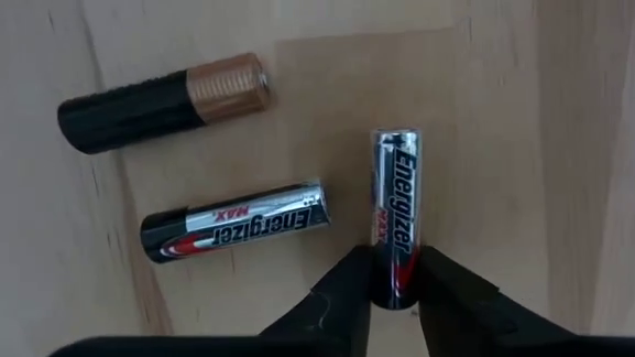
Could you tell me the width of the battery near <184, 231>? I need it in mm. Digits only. 11
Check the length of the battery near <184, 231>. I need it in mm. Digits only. 48
